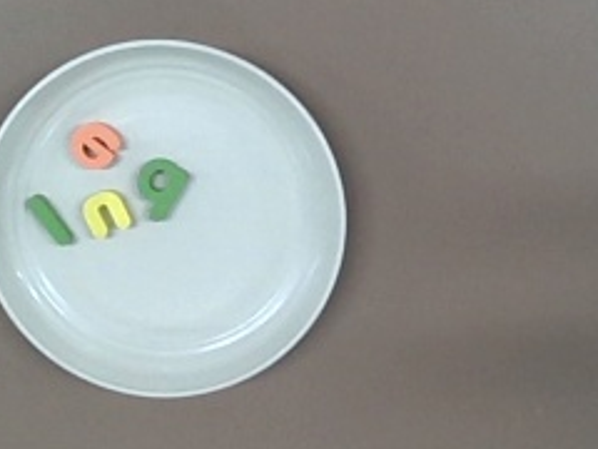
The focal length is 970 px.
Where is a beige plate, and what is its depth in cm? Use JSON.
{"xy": [213, 308], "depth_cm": 55.5}
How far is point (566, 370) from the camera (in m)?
0.57
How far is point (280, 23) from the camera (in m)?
0.52
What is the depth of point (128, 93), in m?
0.52
